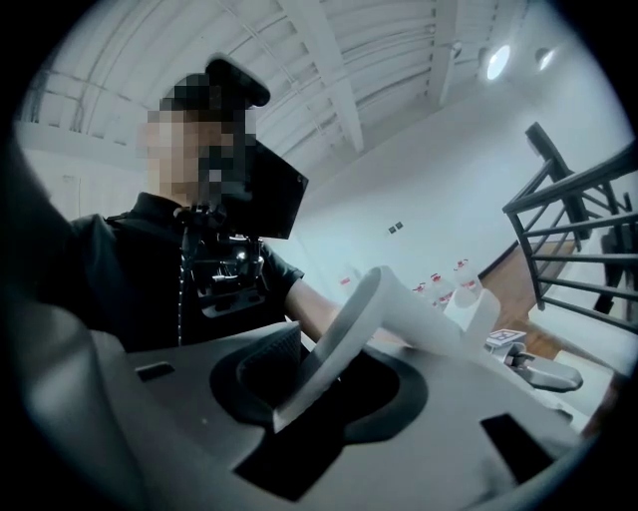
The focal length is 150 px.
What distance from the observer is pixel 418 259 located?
1.896 metres

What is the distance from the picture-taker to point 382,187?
2.034 m

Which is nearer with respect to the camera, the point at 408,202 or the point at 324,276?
the point at 408,202

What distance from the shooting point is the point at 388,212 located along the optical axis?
202.9 centimetres

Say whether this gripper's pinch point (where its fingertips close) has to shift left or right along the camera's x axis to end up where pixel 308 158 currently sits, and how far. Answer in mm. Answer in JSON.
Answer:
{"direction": "left", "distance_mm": 161}

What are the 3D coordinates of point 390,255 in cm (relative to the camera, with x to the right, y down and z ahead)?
(101.6, 6.1, 204.0)

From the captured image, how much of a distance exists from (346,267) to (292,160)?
1825mm

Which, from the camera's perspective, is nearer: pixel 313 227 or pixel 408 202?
pixel 408 202

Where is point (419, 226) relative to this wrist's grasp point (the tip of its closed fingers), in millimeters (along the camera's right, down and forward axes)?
(1410, -414, 1772)

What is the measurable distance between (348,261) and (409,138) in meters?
2.192

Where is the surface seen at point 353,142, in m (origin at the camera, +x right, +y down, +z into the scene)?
(0.499, -1.598, 1.892)

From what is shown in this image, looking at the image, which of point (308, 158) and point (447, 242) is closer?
point (447, 242)

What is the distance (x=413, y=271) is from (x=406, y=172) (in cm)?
145.7

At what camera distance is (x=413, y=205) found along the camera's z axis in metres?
1.893

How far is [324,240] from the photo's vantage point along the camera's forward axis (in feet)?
7.781

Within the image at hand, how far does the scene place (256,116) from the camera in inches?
46.77

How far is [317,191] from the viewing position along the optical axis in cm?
237.5

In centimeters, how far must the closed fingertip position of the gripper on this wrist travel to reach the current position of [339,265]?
222.1

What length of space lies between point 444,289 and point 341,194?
1991 mm

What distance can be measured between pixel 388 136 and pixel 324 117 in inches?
42.81

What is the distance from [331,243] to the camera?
233.5 cm

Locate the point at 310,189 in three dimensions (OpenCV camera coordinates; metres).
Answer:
(-0.145, -1.048, 2.414)

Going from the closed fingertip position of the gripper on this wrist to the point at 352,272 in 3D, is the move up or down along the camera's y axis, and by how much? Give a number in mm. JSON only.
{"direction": "down", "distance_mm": 256}

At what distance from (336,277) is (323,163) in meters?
1.894

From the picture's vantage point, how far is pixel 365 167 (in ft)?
6.879
